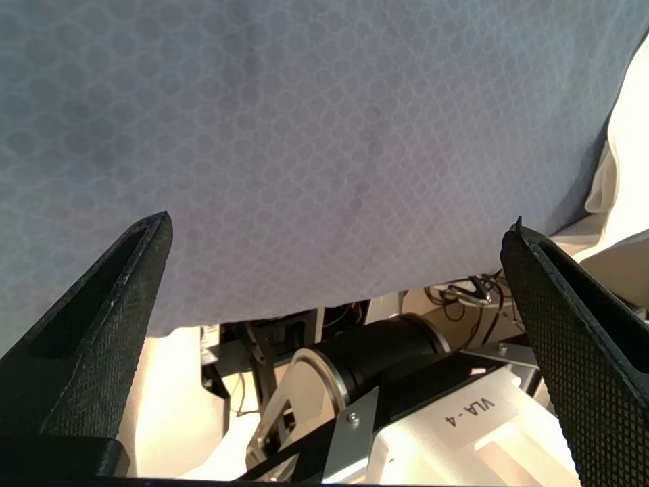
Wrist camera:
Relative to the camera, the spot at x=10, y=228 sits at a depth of 0.127m.
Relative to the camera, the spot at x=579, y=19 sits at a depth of 0.213m.
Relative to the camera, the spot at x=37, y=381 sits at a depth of 0.067m.
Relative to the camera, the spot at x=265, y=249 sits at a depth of 0.191m.
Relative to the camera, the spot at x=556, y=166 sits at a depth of 0.273m.
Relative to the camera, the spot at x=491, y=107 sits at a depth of 0.220m.
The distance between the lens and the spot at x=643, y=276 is 0.998m.
